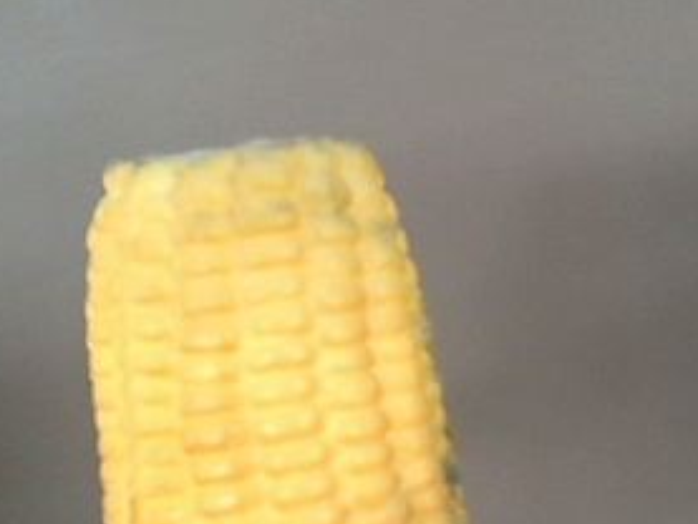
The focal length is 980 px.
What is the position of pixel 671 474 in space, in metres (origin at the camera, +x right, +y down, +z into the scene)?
(0.146, 0.096, 0.428)

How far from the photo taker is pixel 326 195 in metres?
0.120

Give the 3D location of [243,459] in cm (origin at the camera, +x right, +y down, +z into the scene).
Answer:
(-1.2, 2.2, 10.9)

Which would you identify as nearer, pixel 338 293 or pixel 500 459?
pixel 338 293

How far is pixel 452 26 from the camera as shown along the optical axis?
39.7cm

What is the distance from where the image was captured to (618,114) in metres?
0.402

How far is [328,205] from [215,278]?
0.017 m

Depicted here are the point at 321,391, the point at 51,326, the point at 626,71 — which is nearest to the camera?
the point at 321,391

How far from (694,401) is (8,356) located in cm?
30.1

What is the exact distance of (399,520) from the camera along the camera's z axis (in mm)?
111

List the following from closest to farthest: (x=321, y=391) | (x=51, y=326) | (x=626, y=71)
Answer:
(x=321, y=391) < (x=626, y=71) < (x=51, y=326)

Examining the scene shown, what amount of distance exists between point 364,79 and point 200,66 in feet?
0.216

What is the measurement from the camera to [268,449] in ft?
0.358

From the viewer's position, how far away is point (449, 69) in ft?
1.312

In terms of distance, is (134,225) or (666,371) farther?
(666,371)

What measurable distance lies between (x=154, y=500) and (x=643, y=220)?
33.6cm

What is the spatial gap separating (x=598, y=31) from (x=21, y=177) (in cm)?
24.3

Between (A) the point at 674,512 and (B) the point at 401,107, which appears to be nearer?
(B) the point at 401,107

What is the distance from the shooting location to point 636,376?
0.421 meters

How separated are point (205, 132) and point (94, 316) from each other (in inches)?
11.62

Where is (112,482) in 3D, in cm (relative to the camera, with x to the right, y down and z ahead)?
(-2.8, 2.6, 11.5)

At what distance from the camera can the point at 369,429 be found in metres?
0.112

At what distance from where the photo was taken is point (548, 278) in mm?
415
